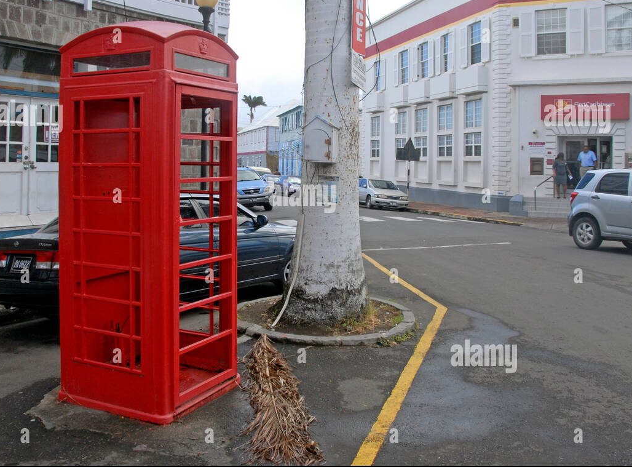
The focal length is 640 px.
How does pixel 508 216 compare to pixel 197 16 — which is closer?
pixel 197 16

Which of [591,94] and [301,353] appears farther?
[591,94]

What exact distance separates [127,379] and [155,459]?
0.82 m

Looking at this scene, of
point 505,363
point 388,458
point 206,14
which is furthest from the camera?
point 206,14

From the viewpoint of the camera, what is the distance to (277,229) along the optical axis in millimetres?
9545

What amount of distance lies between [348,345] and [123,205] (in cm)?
287

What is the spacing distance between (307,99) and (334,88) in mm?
352

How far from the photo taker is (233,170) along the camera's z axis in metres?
5.28

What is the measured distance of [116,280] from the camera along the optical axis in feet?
16.8

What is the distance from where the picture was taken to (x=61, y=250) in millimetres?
4771

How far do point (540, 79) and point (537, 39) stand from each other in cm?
166

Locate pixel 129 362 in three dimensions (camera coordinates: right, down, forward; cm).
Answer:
(-144, 99, 493)

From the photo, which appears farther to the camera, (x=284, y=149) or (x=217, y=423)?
(x=284, y=149)

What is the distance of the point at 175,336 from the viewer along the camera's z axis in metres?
4.56

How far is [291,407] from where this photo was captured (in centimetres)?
469

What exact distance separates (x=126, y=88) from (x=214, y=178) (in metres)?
0.94

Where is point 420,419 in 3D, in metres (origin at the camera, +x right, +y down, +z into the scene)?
(0.78, 1.39, 4.83)

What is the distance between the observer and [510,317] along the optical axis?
318 inches

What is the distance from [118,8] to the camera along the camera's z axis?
1223 centimetres

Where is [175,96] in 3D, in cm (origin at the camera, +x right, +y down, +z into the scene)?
(-98, -95, 446)

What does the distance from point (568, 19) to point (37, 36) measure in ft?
67.7

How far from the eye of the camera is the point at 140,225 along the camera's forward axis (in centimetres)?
450

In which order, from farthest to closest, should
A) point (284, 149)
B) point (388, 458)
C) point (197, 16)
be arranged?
point (284, 149), point (197, 16), point (388, 458)
